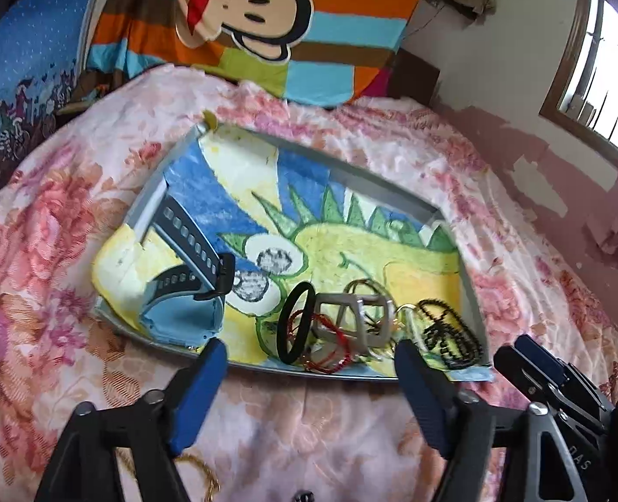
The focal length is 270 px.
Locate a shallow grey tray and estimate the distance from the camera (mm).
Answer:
(380, 188), 339 mm

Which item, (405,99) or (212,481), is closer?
(212,481)

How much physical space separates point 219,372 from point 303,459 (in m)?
0.099

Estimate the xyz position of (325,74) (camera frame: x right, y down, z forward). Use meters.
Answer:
(0.070, -0.769, 0.976)

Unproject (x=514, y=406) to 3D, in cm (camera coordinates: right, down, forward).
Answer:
(23.6, 17.1, 19.9)

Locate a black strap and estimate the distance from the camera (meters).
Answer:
(193, 242), 0.107 meters

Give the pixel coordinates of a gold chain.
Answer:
[210,476]

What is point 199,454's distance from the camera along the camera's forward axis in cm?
11.5

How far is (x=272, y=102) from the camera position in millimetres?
513

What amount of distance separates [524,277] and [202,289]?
1.971ft

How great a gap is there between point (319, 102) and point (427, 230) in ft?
2.550

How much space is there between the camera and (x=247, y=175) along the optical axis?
278 millimetres

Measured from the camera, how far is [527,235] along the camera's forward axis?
64.7cm

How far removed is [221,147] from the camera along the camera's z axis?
276mm

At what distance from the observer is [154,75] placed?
0.420 meters

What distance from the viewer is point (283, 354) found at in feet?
0.561

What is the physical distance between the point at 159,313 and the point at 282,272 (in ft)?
0.354

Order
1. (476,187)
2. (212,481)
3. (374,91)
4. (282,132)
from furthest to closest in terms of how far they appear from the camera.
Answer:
(374,91)
(476,187)
(282,132)
(212,481)

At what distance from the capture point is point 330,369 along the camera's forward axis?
0.154 meters

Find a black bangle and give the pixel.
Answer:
[296,325]

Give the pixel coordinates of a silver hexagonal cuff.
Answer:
(354, 318)

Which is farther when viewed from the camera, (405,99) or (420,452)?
(405,99)
